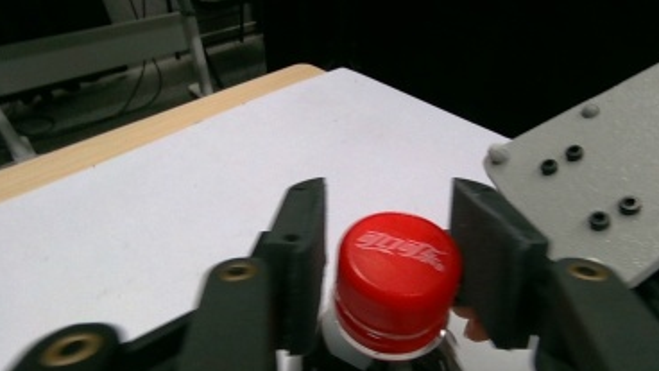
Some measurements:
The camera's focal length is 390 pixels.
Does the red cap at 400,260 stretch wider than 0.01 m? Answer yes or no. yes
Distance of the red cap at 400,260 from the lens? 9.2 cm or so.
